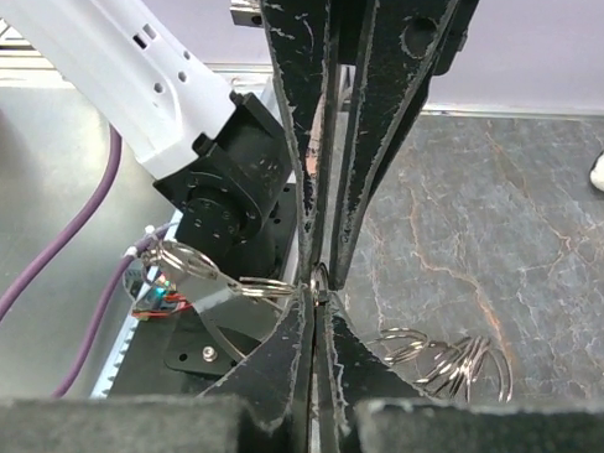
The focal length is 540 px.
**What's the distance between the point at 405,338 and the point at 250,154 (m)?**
0.175 meters

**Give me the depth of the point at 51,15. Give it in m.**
0.288 meters

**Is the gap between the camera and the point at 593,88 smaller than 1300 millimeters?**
yes

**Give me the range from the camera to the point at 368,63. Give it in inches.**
5.2 inches

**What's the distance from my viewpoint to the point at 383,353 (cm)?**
38.7 centimeters

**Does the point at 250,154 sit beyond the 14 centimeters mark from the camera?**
yes

